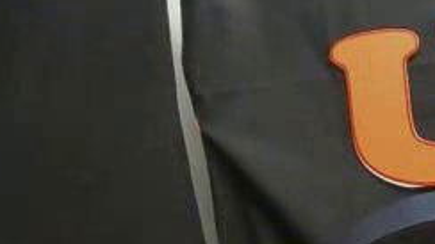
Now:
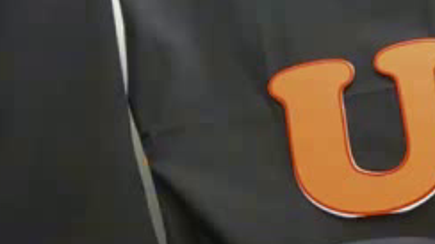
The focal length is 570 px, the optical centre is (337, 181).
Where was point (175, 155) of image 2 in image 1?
[228, 119]
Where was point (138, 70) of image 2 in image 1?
[191, 32]
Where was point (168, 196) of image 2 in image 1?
[218, 161]
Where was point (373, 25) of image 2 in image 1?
out of view
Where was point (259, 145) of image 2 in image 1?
[317, 111]
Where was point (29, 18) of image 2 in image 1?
out of view
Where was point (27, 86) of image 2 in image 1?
[80, 43]
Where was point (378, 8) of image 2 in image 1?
out of view
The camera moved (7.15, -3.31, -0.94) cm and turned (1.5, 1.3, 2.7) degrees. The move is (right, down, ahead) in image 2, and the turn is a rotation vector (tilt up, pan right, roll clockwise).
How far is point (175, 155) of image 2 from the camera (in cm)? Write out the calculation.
Match in image 1: (228, 119)
Lens distortion: too large to triangulate
Estimated depth: about 101.9 cm
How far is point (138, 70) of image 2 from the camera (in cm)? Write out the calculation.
Match in image 1: (191, 32)
Lens distortion: too large to triangulate
Estimated depth: about 103.5 cm
